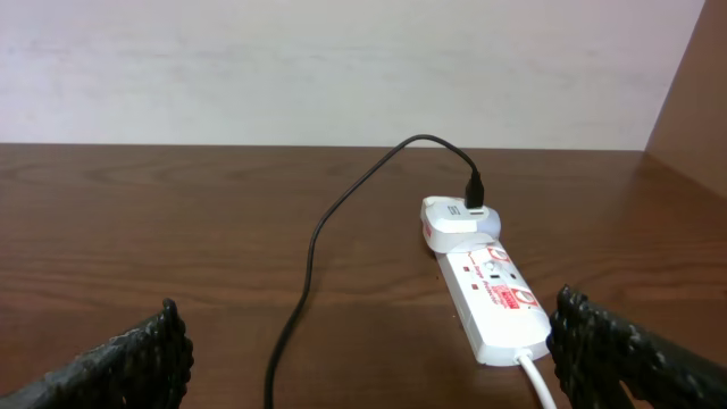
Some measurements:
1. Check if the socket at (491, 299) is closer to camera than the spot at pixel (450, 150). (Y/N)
Y
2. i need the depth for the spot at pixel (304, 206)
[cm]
About 45.5 centimeters
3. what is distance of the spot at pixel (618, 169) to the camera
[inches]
About 22.9 inches
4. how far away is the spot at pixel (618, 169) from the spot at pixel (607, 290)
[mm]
About 323 millimeters
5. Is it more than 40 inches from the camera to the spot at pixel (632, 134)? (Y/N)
N
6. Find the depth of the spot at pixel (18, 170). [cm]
About 50.5 centimeters
